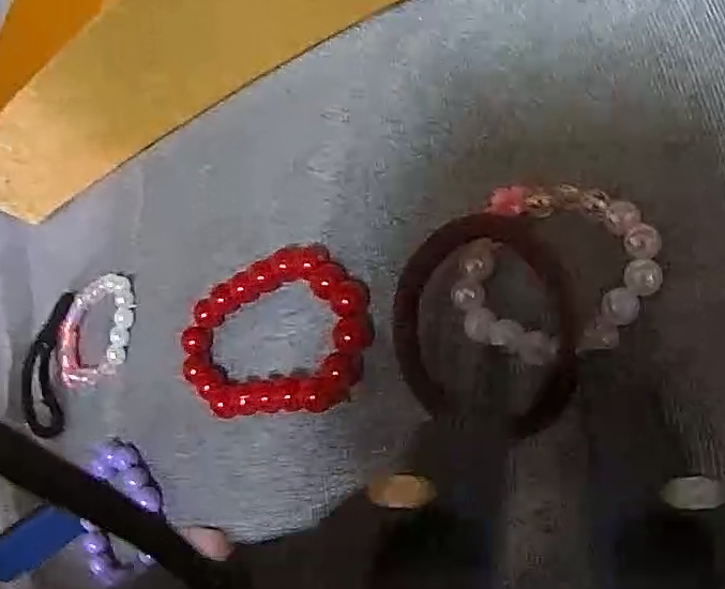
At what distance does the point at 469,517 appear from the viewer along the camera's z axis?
0.083 m

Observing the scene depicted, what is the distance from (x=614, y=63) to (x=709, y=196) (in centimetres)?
4.4

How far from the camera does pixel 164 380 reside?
0.222m

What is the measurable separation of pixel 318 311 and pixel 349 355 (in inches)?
0.79

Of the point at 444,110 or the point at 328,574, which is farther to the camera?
the point at 444,110

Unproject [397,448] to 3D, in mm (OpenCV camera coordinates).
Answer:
(7, 37, 156)

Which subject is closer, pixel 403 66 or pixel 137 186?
pixel 403 66

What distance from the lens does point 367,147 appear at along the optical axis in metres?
0.186

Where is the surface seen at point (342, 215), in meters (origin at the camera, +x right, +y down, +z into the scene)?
(-0.006, -0.022, 0.185)

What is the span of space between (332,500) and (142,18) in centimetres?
15.7

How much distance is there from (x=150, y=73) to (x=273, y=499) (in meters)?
0.149

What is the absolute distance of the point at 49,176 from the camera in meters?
0.289

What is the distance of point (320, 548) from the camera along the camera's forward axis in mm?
79

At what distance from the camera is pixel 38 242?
0.337m

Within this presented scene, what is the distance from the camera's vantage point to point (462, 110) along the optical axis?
16.8 cm

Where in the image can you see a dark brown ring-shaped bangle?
(486, 326)

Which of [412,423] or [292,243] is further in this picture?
[292,243]

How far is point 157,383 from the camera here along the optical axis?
0.225 meters
